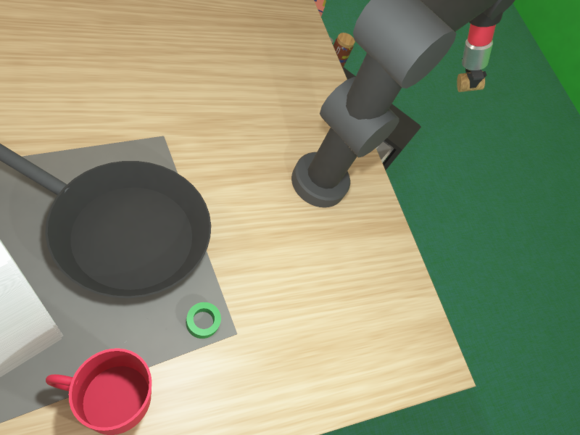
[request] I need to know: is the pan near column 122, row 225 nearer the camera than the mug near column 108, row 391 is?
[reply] No.
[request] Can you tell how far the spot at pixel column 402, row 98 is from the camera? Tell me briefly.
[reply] The spot at pixel column 402, row 98 sits about 259.3 centimetres away.
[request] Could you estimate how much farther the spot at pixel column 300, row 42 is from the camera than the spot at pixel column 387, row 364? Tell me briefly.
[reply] By about 35.5 centimetres.
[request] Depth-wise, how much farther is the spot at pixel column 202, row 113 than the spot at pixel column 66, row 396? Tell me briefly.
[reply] It's 30.4 centimetres farther away.
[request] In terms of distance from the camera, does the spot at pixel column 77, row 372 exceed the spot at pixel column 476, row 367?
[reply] No.
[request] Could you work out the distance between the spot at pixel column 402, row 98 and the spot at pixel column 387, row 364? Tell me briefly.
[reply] It comes to 219.7 centimetres.
